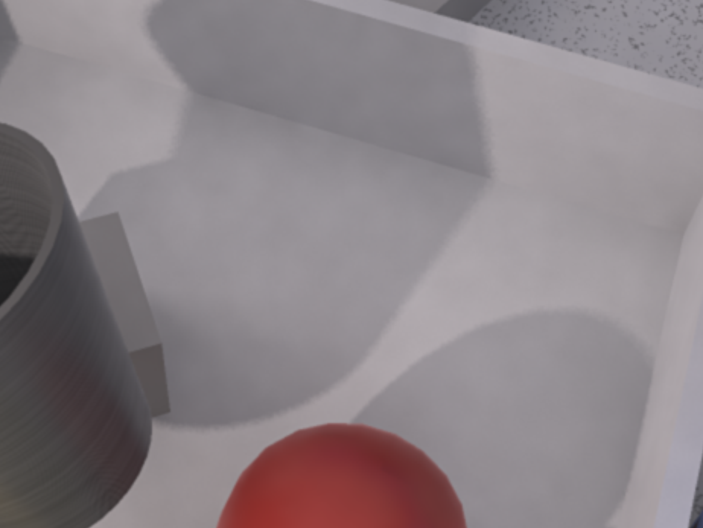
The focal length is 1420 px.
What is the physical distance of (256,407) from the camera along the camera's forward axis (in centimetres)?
48.9

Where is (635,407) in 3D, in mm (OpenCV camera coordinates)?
(100, 50, 497)

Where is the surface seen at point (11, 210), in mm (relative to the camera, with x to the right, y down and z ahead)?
(-92, -14, 387)

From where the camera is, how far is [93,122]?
1.792 ft

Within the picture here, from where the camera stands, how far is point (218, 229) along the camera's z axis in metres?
0.525

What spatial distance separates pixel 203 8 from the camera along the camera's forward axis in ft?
1.678

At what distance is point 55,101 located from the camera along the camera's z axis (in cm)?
55.0

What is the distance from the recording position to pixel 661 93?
47.8cm

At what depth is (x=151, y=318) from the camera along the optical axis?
0.446 m

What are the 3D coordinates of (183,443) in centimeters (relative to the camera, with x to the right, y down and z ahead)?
(-5.7, 6.1, 48.0)

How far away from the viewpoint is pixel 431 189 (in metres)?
0.540

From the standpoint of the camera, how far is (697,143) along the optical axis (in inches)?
19.29
